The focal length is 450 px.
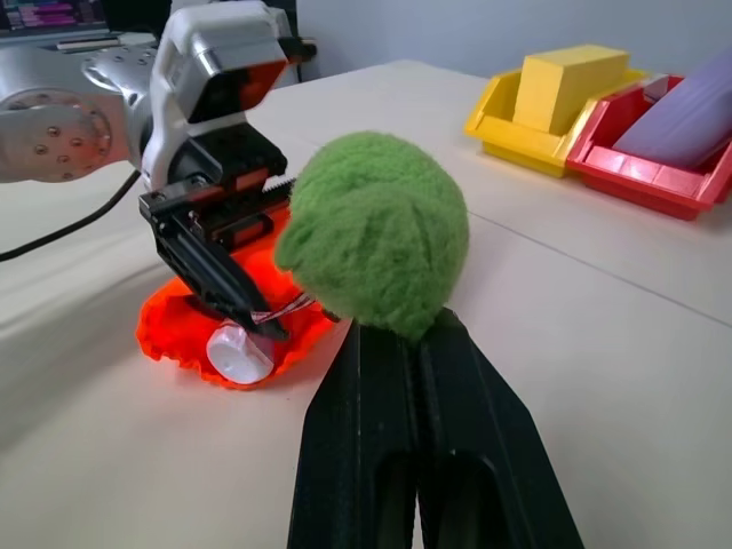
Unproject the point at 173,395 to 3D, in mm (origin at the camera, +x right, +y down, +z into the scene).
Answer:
(-100, 65, 240)

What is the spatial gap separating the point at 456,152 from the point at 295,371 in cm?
32.9

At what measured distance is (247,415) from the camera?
0.228 metres

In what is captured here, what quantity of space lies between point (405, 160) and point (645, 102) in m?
0.513

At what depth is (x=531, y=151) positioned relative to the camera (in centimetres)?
44.7

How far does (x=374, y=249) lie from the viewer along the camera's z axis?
0.071m

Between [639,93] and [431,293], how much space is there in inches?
20.17

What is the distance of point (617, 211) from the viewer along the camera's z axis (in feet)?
1.231

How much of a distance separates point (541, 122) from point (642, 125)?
101 millimetres

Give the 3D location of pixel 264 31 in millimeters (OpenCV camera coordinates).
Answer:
(-41, -103, 192)

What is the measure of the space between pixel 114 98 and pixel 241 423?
0.583ft

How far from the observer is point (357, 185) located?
0.271ft

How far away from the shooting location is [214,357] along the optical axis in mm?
225

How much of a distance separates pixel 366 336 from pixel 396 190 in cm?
2.4

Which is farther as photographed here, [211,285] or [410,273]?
[211,285]

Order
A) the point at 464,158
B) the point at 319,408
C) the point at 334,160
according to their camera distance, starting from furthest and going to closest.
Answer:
the point at 464,158, the point at 334,160, the point at 319,408

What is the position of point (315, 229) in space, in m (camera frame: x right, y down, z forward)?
(-0.008, -0.007, 0.075)

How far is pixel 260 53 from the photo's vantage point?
18.9cm

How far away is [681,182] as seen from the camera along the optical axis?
1.210 feet

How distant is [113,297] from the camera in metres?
0.305

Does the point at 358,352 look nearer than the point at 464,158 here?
Yes

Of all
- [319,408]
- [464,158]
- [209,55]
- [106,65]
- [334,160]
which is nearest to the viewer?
[319,408]

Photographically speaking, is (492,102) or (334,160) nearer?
(334,160)
